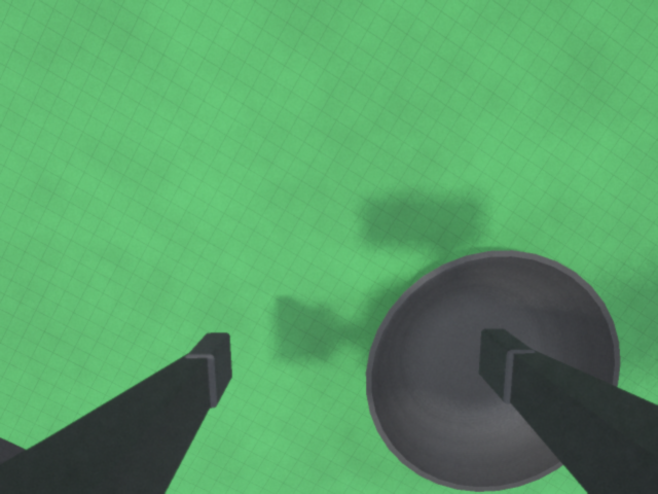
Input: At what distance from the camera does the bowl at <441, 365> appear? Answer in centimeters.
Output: 18.5cm
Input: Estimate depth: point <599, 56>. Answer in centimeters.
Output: 16.8cm
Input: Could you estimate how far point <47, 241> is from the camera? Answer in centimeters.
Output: 17.3cm
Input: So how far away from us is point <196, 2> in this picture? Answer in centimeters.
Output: 15.9cm
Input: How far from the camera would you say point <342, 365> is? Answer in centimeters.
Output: 18.8cm
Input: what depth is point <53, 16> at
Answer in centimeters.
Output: 15.8cm
